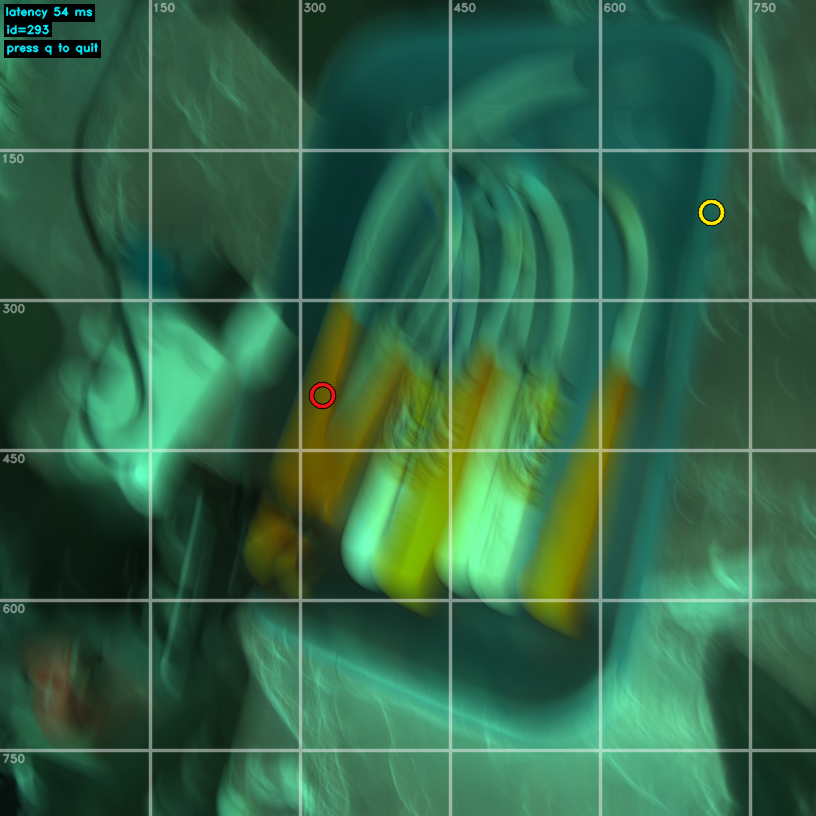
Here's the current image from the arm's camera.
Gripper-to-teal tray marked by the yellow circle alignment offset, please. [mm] 112 millimeters to the right; 66 millimeters up
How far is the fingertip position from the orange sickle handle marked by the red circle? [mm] 219 millimeters
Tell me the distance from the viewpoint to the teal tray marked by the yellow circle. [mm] 223 millimeters
